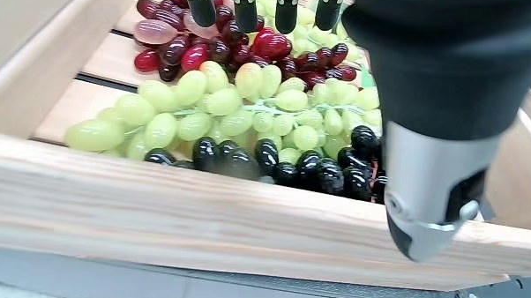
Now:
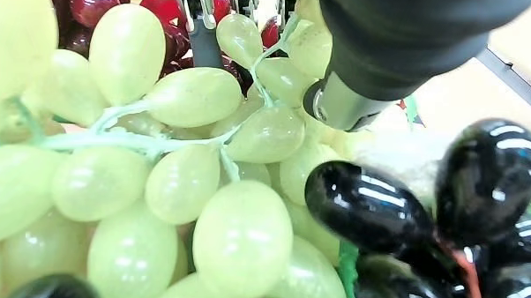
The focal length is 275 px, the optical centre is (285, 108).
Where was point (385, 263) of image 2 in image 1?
[348, 179]
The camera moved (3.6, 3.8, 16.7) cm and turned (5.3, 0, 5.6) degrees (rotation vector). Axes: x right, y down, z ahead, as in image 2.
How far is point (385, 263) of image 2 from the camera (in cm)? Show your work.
In image 1: (348, 179)
Lens distortion: small
Without the rotation = (348, 179) rotated by (-5.3, 0, -5.6) degrees = (358, 200)
Shift in y = 200 − 263 = -63 px
Pixels from centre = 200 − 108 = 92 px
Depth = (focal length × move down − pixels from centre × move ahead) ÷ shift = (275 × 3.8 − 92 × 16.7) ÷ (-63) = (1045 − 1536.4) ÷ (-63) = -491.4 ÷ (-63) = 7.8 cm
